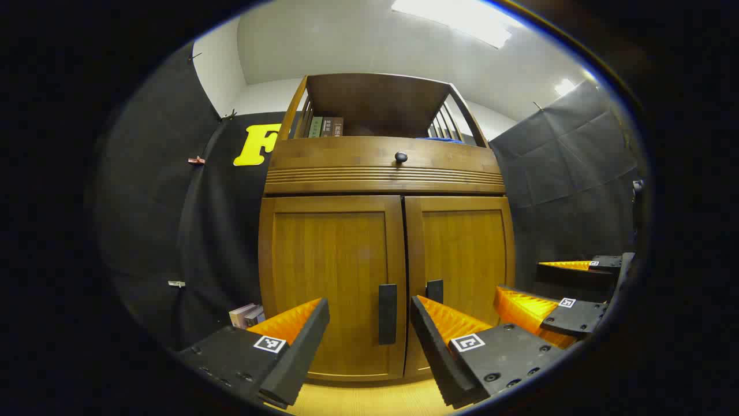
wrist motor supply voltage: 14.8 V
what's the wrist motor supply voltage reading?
the wrist motor supply is reading 14.8 V.
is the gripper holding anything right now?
no, nothing between its fingers
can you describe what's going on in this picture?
a wooden cabinet with two closed doors stands in front of the camera, with dark sheets hanging on either side and a yellow letter f on the left. black and orange gripper fingers with square printed markers reach in from the bottom and right.
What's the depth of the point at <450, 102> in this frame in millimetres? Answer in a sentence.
From the viewpoint of this photo, the point at <450, 102> is 1511 mm away.
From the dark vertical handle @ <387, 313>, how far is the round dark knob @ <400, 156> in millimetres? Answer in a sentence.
The round dark knob @ <400, 156> lies at a distance from the dark vertical handle @ <387, 313> of about 340 mm.
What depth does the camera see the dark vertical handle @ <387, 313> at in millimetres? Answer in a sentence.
The dark vertical handle @ <387, 313> has a depth from the camera of 270 mm.
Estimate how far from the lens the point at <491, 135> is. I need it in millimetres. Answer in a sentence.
The point at <491, 135> has a depth from the camera of 1582 mm.
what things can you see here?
there's a wooden cabinet with dark handles, a yellow letter f, some books, black sheets, ceiling lights and black and orange gripper fingers.
